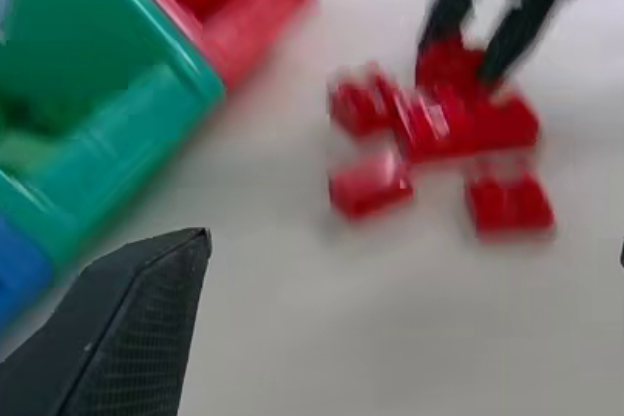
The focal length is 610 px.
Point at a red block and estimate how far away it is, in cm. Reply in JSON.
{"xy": [377, 183], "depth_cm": 25.7}
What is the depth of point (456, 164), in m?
0.310
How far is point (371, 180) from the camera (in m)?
0.258
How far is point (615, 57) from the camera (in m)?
0.389
